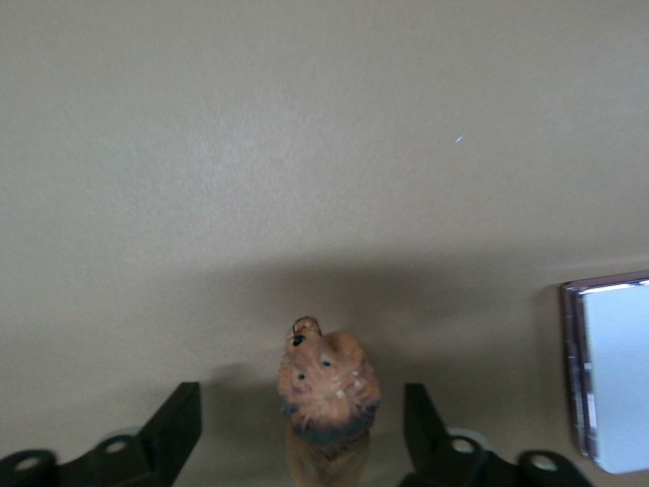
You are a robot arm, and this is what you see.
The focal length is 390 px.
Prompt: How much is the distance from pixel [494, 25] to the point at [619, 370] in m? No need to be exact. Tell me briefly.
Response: Approximately 0.17 meters.

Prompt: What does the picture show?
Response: A small brownish-orange object with a dark band sits between two black gripper fingers on a plain beige surface, with a pale, dark-edged object at the right.

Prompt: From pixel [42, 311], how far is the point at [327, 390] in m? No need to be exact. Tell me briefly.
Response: Close to 0.14 meters.

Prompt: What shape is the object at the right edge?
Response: The part in view looks like a flat rectangle with slightly rounded corners.

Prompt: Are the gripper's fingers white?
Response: No, the gripper's fingers are black.

